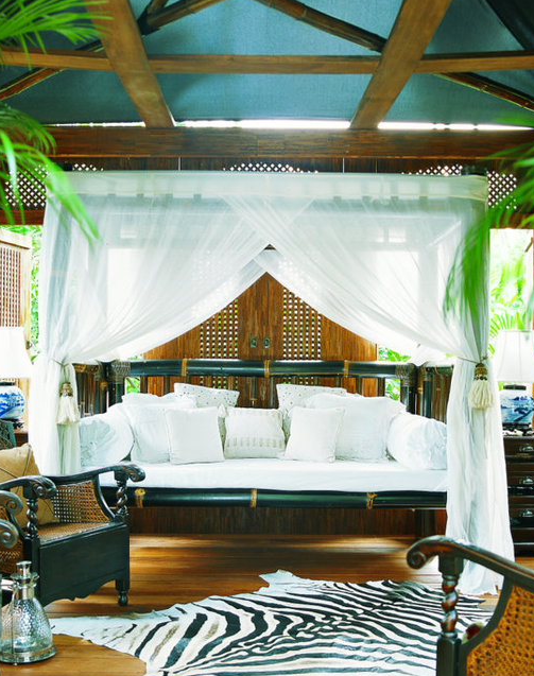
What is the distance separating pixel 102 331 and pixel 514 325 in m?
4.09

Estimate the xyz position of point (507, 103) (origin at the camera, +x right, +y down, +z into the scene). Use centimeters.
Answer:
(149, -145, 483)

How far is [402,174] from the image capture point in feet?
14.8

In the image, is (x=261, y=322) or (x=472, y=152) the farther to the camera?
(x=261, y=322)

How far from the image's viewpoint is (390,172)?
16.0 feet

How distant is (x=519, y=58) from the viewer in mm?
3582

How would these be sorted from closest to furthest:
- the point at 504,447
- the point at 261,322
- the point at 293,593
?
1. the point at 293,593
2. the point at 504,447
3. the point at 261,322

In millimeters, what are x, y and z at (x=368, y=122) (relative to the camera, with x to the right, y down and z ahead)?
(587, -1241, 4497)

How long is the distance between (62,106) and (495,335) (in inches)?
177

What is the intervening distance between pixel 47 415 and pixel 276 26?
2576mm

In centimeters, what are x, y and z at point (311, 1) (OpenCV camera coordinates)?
(25, -191, 444)

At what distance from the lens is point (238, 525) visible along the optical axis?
563cm

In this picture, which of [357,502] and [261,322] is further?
[261,322]

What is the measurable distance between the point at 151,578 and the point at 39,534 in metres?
1.01

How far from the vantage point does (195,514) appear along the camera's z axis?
18.5 feet

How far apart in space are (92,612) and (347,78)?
3.31 meters

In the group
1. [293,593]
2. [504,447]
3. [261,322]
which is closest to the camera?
[293,593]

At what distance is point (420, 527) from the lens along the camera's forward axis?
5.52 meters

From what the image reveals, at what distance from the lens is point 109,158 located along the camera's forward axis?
492 cm

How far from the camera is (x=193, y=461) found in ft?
16.4

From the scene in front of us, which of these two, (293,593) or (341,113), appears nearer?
(293,593)

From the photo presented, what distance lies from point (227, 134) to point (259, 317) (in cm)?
163

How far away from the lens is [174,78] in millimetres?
4759
